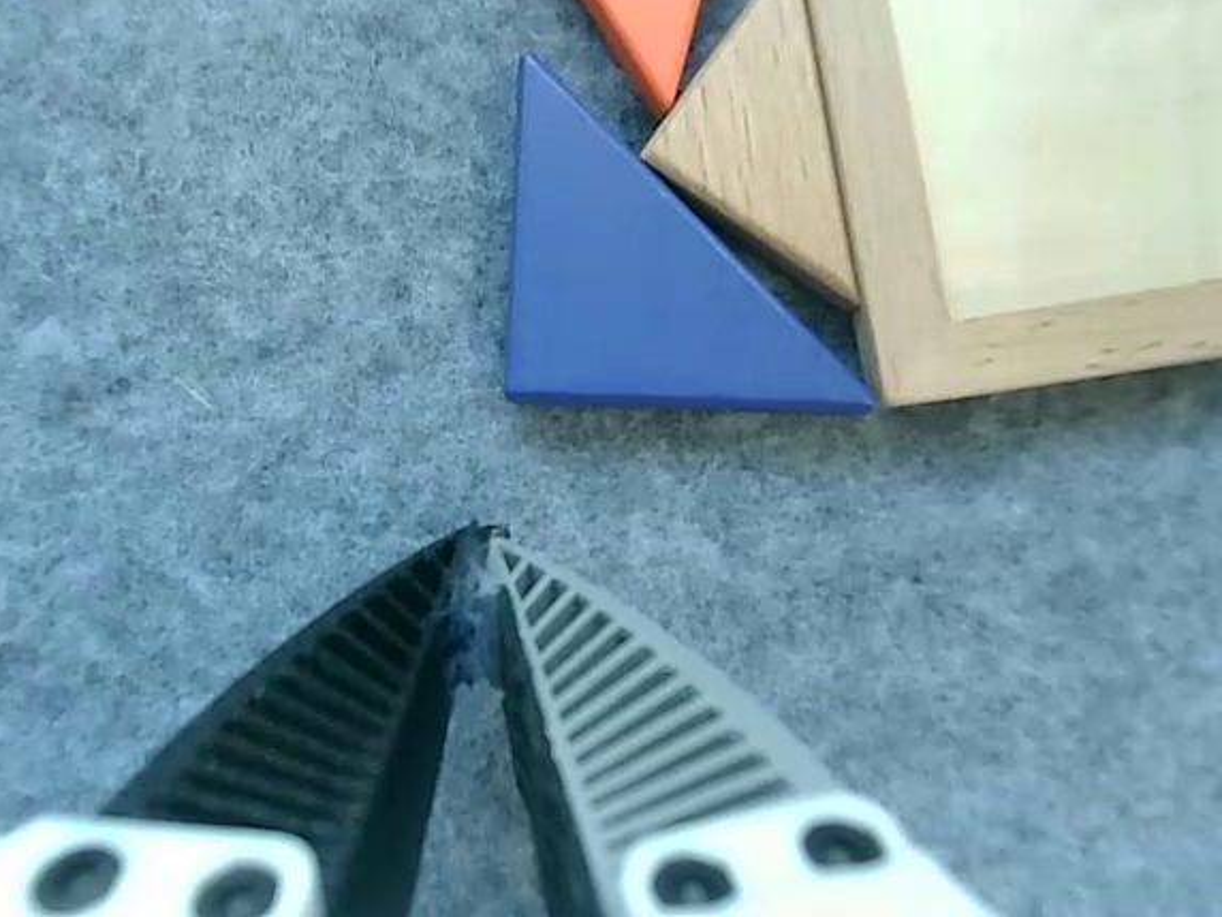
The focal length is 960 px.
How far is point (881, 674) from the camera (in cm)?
12.5
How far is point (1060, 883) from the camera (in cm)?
12.2
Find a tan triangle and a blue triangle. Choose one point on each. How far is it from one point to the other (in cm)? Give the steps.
Tan triangle: at (744, 146), depth ≈ 12.1 cm
Blue triangle: at (635, 313), depth ≈ 12.0 cm
Offset in the image plane ≈ 2.5 cm
Depth offset = 12.1 - 12.0 = 0.1 cm
Distance = √(offset in the image plane² + depth offset²) = √(2.5² + 0.1²) = 2.5 cm
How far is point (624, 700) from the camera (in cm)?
9.1
